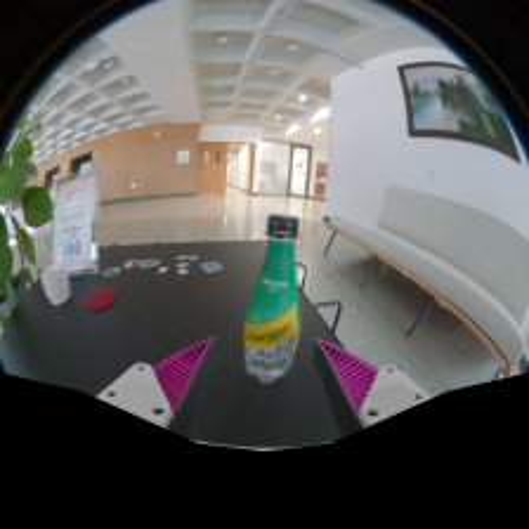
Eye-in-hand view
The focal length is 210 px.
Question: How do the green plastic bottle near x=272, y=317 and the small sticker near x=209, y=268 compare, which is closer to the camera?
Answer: the green plastic bottle

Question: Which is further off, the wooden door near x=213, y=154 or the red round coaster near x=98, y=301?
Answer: the wooden door

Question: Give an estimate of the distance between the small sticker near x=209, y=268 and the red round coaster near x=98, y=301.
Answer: roughly 0.323m

